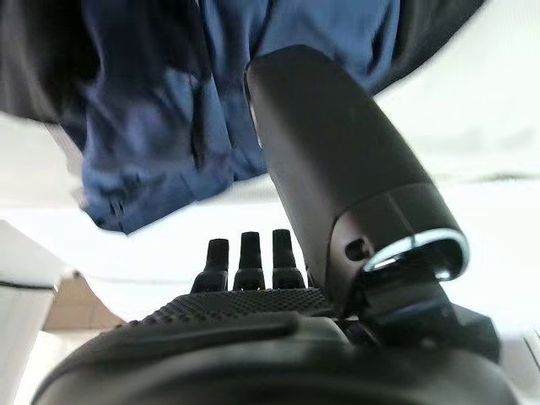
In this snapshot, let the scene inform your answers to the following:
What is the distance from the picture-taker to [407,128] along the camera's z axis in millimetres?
227

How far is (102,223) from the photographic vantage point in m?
0.324

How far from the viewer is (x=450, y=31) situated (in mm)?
163

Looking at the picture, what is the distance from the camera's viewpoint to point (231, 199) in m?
0.311

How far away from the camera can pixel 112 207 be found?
11.75 inches

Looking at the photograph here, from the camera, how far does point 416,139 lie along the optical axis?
23.8 cm

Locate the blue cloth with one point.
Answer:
(169, 152)

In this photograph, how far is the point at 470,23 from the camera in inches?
6.31
